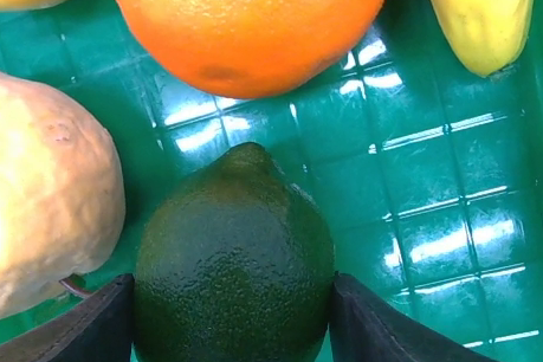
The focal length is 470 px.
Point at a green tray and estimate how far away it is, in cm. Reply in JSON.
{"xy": [473, 206], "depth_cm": 16.8}
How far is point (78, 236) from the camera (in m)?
0.134
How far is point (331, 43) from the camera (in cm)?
11.6
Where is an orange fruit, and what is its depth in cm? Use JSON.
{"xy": [243, 17], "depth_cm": 10.5}
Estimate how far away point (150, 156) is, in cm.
18.0
